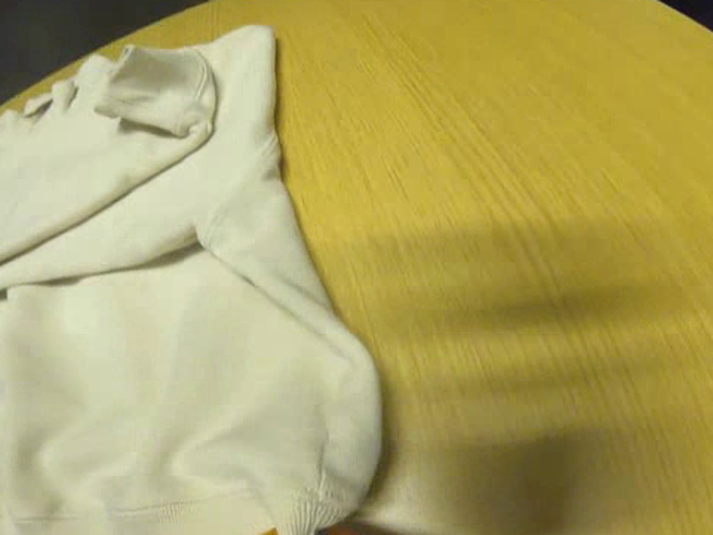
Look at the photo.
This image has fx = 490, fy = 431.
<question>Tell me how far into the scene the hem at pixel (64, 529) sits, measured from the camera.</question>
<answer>14.5 cm</answer>
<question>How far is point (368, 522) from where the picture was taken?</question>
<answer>14.2 cm</answer>
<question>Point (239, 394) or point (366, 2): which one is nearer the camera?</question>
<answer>Point (239, 394)</answer>
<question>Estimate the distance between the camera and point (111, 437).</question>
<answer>17.0 cm</answer>
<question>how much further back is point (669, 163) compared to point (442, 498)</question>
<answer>6.5 cm</answer>
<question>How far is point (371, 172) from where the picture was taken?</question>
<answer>23.9 cm</answer>
